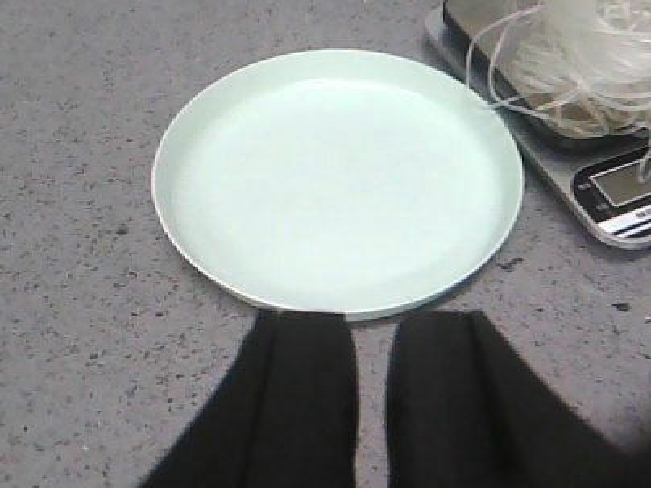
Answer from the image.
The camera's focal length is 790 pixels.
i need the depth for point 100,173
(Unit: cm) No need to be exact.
About 42 cm
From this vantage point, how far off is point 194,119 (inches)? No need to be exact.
About 17 in
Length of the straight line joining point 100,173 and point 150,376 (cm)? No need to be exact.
About 13 cm
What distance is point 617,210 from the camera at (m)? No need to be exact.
About 0.37 m
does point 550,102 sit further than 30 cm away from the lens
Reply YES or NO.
YES
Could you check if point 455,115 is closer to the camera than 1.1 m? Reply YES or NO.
YES
